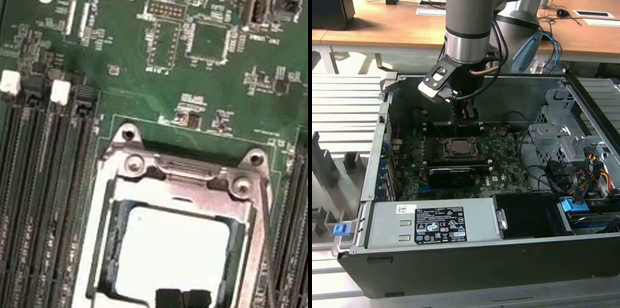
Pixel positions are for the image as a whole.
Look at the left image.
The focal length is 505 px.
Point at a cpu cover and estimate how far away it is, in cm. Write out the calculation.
Location: (177, 185)
Edge pixels: (86, 231), (268, 264)
Apparent span = √((268 - 86)² + (264 - 231)²) = 185 px
Physical span ≈ 8.0 cm
Depth = focal length × physical span / apparent span = 505 × 8.0 / 185 = 21.8 cm
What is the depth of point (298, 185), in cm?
21.4
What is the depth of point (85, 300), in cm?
21.6
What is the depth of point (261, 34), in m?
0.216
